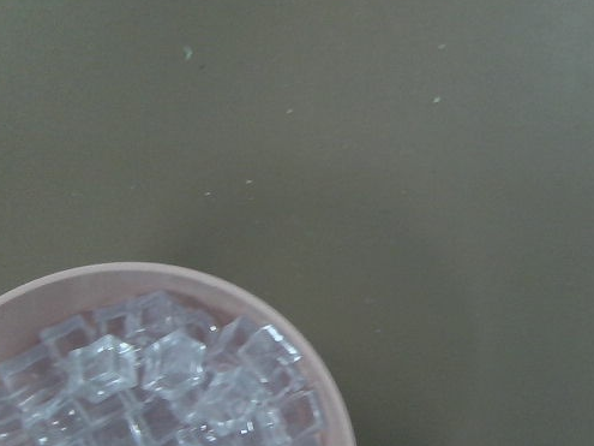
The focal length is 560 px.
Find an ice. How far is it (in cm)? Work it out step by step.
Location: (102, 368)
Endpoints: (90, 343), (113, 394)
Size in pixels = √((113 − 90)² + (394 − 343)²) = 56 px
Real size ≈ 2.6 cm
Depth = focal length × real size ÷ size in pixels = 560 × 2.6 ÷ 56 = 26.0 cm
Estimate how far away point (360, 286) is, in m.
0.34
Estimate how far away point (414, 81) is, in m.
0.35
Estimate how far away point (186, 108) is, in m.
0.33
